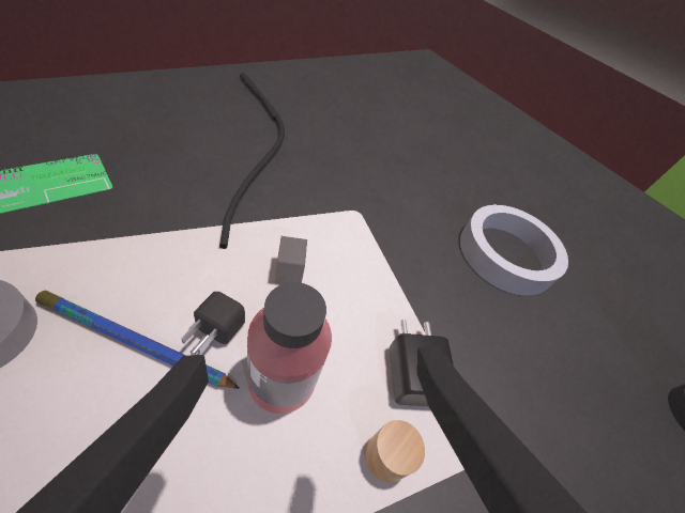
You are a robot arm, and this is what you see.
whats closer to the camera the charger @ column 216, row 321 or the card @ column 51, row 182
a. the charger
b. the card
a
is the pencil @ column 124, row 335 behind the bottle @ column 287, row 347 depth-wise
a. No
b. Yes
b
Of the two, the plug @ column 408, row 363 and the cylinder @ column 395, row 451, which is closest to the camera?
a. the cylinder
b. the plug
a
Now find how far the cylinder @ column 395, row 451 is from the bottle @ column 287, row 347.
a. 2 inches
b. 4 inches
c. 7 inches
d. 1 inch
b
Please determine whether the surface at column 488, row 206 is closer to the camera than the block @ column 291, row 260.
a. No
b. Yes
a
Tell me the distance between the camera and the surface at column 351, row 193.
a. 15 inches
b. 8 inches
a
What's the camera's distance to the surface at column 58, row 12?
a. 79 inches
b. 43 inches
a
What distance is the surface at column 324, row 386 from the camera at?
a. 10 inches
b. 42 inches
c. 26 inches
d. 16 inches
a
